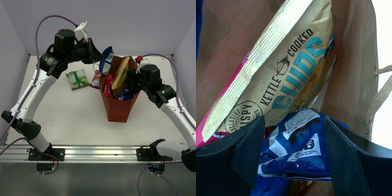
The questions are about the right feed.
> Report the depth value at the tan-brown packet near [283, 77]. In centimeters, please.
18.4 cm.
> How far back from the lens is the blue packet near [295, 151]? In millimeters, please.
166 mm.
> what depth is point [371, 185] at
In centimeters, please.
6.0 cm.
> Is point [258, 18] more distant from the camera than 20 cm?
Yes.
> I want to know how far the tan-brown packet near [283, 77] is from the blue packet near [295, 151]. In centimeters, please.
8.2 cm.
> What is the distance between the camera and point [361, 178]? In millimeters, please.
63 mm.
